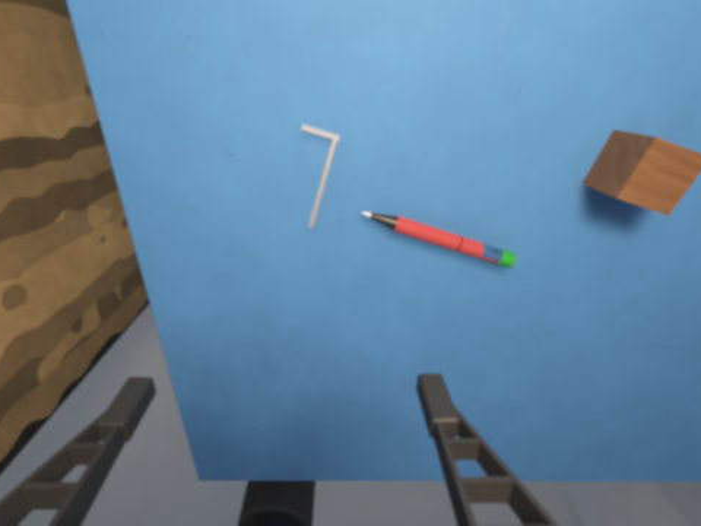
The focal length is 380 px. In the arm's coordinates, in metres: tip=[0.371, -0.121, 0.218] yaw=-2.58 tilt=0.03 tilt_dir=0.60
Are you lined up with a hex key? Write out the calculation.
Hex key: at (324, 170)
Where the gripper would land: (317, 217)
Offset right in the picture ≈ 0.007 m
Offset up in the picture ≈ 0.038 m
Picture right, in the arm's axes = (cos(yaw), sin(yaw)) = (cos(-2.58), sin(-2.58)) = (-0.846, -0.533)
Picture up, in the arm's axes = (-sin(yaw), cos(yaw)) = (0.533, -0.846)
Move = offset right × picture right + offset up × picture up = 0.007 × (-0.846, -0.533) + 0.038 × (0.533, -0.846) = (0.014, -0.036) m
Goal = tip + move = (0.371, -0.121) + (0.014, -0.036) = (0.385, -0.157) m
Length of the move = √(0.014² + (-0.036)²) = 0.039 m
Lined up (within 0.02 m)? 0.039 ≥ 0.02, so no
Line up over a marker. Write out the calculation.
Marker: at (446, 240)
Where the gripper would land: (317, 217)
Offset right in the picture ≈ 0.101 m
Offset up in the picture ≈ -0.015 m
Picture right, in the arm's axes = (cos(yaw), sin(yaw)) = (cos(-2.58), sin(-2.58)) = (-0.846, -0.533)
Picture up, in the arm's axes = (-sin(yaw), cos(yaw)) = (0.533, -0.846)
Move = offset right × picture right + offset up × picture up = 0.101 × (-0.846, -0.533) + (-0.015) × (0.533, -0.846) = (-0.093, -0.041) m
Goal = tip + move = (0.371, -0.121) + (-0.093, -0.041) = (0.278, -0.162) m
Length of the move = √((-0.093)² + (-0.041)²) = 0.102 m
Lined up already (within 0.02 m)? 0.102 ≥ 0.02, so no
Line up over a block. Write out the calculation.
Block: at (644, 170)
Where the gripper would land: (317, 217)
Offset right in the picture ≈ 0.213 m
Offset up in the picture ≈ 0.046 m
Picture right, in the arm's axes = (cos(yaw), sin(yaw)) = (cos(-2.58), sin(-2.58)) = (-0.846, -0.533)
Picture up, in the arm's axes = (-sin(yaw), cos(yaw)) = (0.533, -0.846)
Move = offset right × picture right + offset up × picture up = 0.213 × (-0.846, -0.533) + 0.046 × (0.533, -0.846) = (-0.156, -0.152) m
Goal = tip + move = (0.371, -0.121) + (-0.156, -0.152) = (0.215, -0.273) m
Length of the move = √((-0.156)² + (-0.152)²) = 0.218 m
Lined up already (within 0.02 m)? 0.218 ≥ 0.02, so no
